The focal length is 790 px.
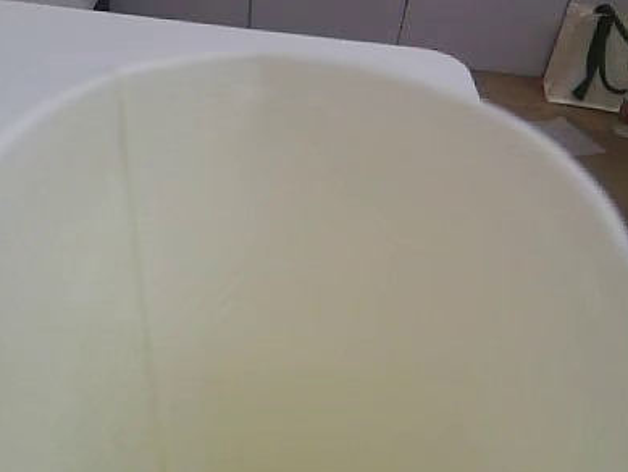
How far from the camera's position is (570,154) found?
1.879m

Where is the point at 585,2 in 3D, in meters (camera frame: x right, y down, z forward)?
(0.676, -0.585, 2.036)

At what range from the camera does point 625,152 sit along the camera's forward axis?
75.72 inches

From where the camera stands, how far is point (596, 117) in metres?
2.043

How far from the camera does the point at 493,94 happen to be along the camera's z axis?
2.076 m

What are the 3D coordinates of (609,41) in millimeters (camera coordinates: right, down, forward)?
(723, -480, 2007)

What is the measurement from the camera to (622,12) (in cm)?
204.7

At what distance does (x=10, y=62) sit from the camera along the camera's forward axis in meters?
0.421

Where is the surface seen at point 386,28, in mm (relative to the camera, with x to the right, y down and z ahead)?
(189, -543, 2080)

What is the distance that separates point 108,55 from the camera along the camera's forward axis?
44.1 centimetres

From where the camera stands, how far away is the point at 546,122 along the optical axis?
199.4 centimetres

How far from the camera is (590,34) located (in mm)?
2004
